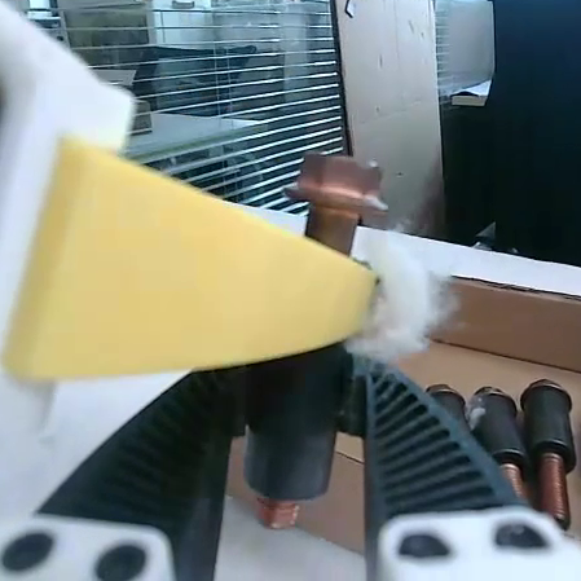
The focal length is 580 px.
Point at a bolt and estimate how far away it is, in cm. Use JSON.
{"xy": [545, 403], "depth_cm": 24.1}
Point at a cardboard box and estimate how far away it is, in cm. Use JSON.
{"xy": [514, 335], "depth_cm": 29.6}
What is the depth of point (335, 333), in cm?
9.9
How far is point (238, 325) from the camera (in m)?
0.075
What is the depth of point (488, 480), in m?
0.087
